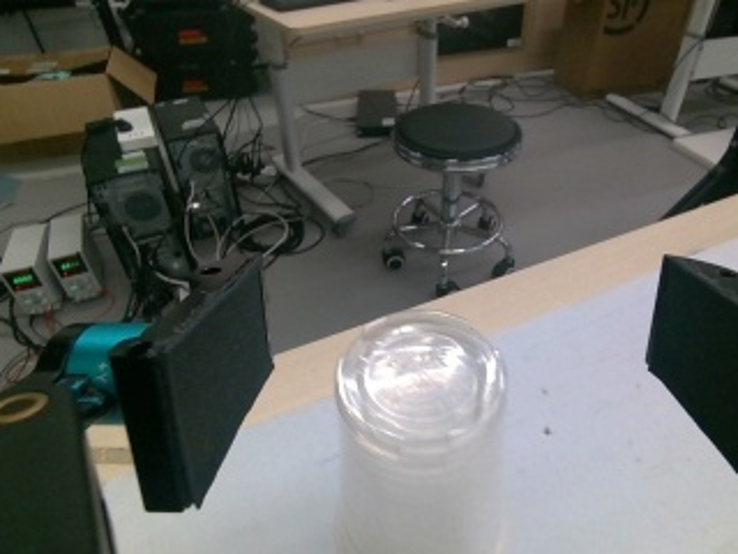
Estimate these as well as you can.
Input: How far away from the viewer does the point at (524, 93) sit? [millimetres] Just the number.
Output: 2500
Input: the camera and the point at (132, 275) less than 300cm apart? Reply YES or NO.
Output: YES
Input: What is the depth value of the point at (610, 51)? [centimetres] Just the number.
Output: 228.1
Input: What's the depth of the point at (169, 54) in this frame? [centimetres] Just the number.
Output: 233.1
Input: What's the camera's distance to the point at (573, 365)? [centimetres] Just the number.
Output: 36.9
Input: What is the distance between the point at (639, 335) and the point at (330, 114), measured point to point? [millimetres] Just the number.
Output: 2193
